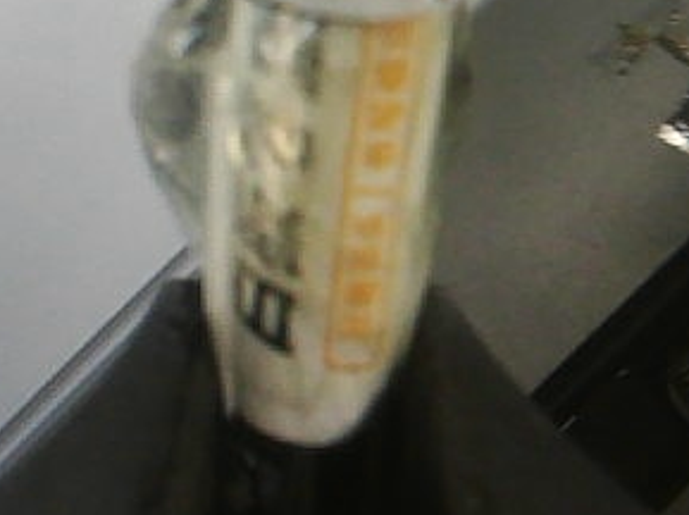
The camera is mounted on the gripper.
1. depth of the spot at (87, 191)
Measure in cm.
35.4 cm.
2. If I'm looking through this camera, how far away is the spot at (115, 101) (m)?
0.337 m.
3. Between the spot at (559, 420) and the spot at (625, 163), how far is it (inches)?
9.8 in.
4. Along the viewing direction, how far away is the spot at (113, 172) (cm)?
35.6 cm.
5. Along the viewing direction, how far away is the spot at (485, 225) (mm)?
1086 mm.
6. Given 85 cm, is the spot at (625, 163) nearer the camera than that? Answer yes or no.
No.
